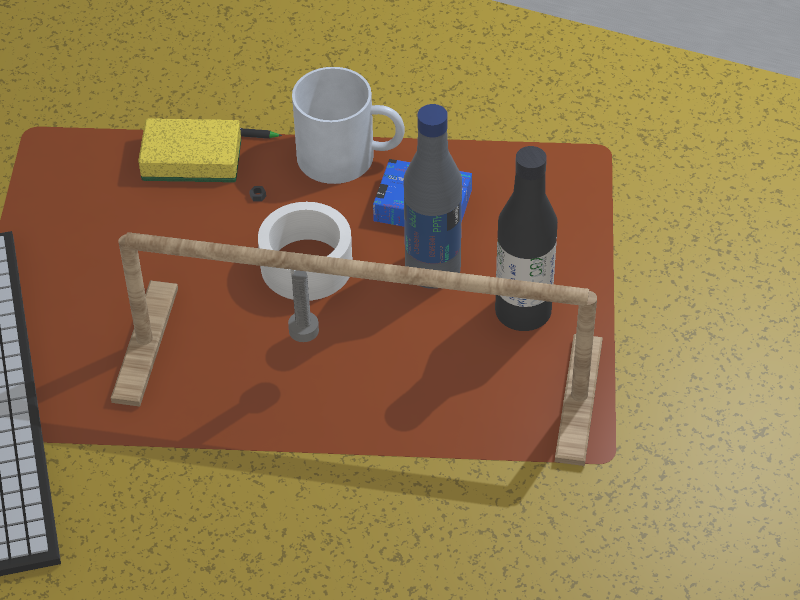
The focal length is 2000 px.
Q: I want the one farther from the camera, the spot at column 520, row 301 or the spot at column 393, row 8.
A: The spot at column 393, row 8
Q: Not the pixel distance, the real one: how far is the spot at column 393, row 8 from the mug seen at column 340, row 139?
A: 0.30 m
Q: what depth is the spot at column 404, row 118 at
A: 2.30 m
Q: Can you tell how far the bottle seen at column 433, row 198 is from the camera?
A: 2.03 m
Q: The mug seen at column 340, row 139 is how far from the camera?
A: 2.19 m
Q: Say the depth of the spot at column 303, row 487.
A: 1.97 m
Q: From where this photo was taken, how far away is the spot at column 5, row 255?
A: 2.15 m
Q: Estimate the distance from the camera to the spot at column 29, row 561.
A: 1.90 m
